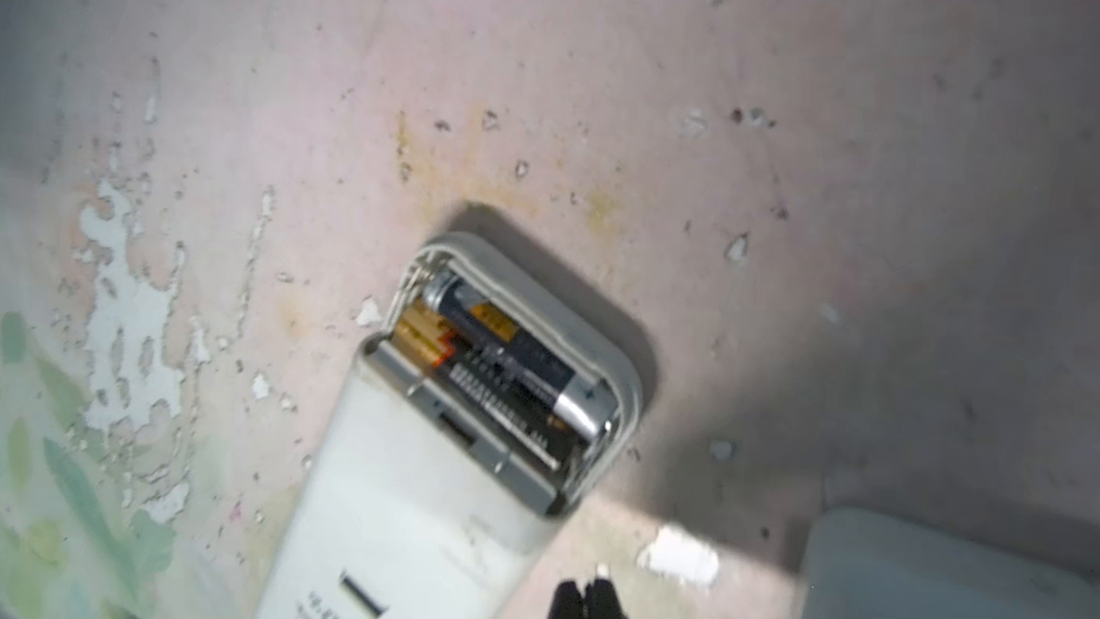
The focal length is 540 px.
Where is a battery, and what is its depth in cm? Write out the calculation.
Pixel: (579, 399)
Edge pixels: (432, 277), (610, 423)
Apparent span = √((610 - 432)² + (423 - 277)²) = 230 px
Physical span ≈ 4.4 cm
Distance = focal length × physical span / apparent span = 540 × 4.4 / 230 = 10.3 cm
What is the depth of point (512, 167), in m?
0.107
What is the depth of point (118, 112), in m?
0.148
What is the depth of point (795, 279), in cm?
9.1
